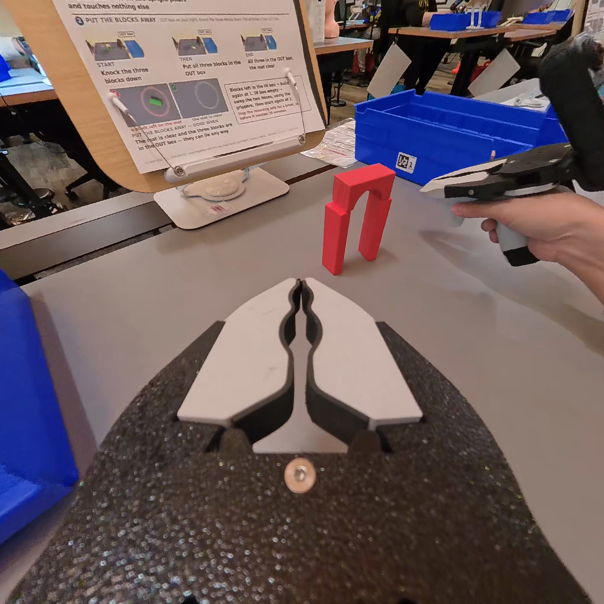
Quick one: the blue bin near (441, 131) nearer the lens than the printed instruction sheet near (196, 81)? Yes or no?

No.

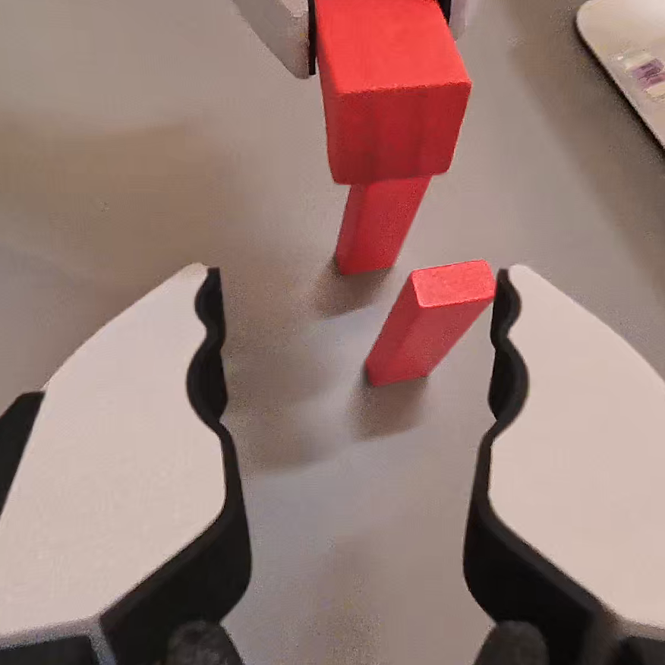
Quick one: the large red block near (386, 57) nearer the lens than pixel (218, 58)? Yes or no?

Yes.

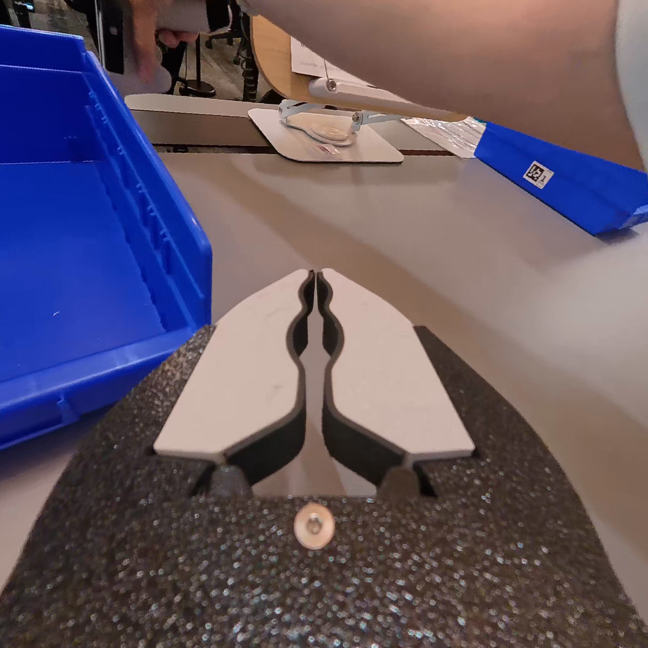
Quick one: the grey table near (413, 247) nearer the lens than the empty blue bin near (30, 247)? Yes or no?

No.

